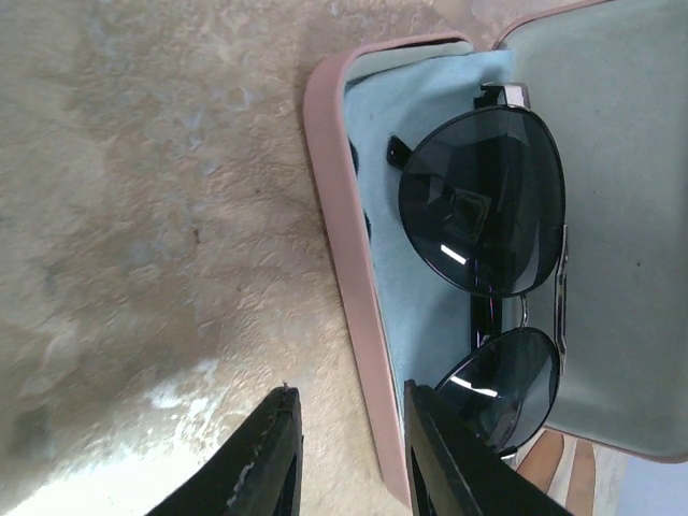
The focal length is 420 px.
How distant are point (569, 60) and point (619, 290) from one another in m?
0.082

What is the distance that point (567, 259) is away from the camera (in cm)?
15.8

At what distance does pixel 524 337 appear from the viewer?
0.464ft

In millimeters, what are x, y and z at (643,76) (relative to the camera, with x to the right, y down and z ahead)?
(88, -54, 123)

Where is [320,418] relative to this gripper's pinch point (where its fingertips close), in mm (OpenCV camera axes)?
(-9, 17, 39)

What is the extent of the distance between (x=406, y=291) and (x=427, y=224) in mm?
31

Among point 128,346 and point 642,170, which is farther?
point 642,170

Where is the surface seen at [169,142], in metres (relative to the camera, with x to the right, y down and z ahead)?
(-0.037, -0.025, 0.089)

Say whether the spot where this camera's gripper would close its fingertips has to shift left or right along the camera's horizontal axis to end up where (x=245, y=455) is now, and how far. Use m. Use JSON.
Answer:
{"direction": "left", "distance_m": 0.016}

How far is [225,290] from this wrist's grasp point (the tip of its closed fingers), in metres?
0.041

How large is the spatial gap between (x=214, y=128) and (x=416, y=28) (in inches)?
3.13

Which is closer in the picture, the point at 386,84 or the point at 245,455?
the point at 245,455

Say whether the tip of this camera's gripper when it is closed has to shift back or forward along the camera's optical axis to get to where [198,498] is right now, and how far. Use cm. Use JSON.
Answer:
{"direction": "back", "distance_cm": 4.2}

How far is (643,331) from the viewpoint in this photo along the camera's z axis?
0.496 feet

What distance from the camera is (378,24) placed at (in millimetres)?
123

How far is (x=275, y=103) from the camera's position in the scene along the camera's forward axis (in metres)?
0.104

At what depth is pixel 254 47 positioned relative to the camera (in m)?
0.098

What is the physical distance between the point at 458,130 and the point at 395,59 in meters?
0.027

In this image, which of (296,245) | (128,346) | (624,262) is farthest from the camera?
(624,262)

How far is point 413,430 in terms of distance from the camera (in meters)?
0.085

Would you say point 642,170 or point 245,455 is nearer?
point 245,455

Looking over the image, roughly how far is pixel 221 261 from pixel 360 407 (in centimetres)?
7.8

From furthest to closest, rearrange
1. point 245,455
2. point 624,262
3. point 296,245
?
point 624,262 → point 296,245 → point 245,455

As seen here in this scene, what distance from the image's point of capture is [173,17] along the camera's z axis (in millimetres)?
85

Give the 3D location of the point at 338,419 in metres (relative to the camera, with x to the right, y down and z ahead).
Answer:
(-0.003, 0.054, 0.140)

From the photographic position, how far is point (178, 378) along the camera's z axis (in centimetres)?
9.9
